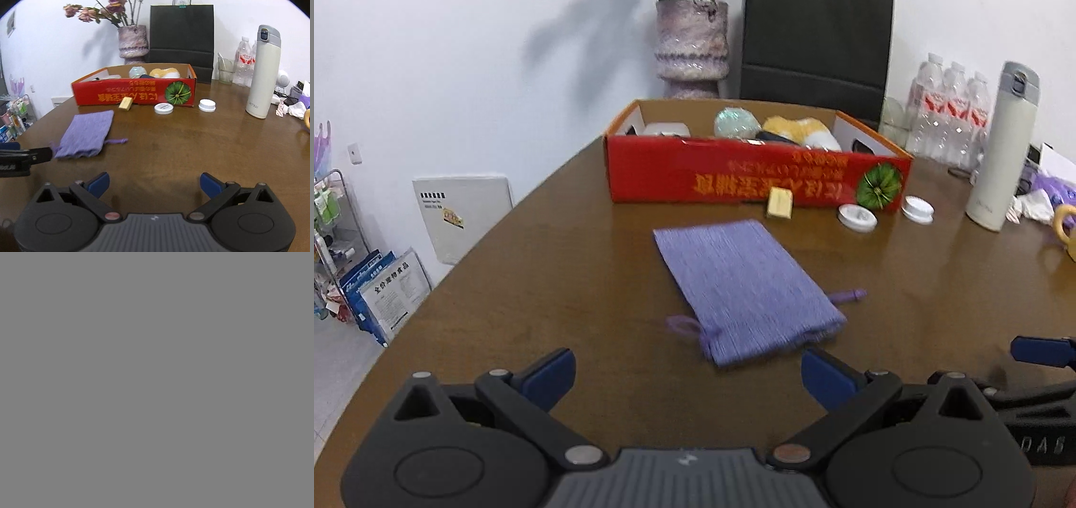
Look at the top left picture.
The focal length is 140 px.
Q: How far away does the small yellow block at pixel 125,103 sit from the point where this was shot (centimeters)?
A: about 31.4 cm
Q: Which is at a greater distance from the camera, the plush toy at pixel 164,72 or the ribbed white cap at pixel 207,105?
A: the plush toy
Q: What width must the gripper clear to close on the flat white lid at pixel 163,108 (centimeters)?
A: about 4.0 cm
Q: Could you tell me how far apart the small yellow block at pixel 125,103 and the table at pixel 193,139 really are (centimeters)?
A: about 17.4 cm
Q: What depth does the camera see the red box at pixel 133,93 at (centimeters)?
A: about 32.0 cm
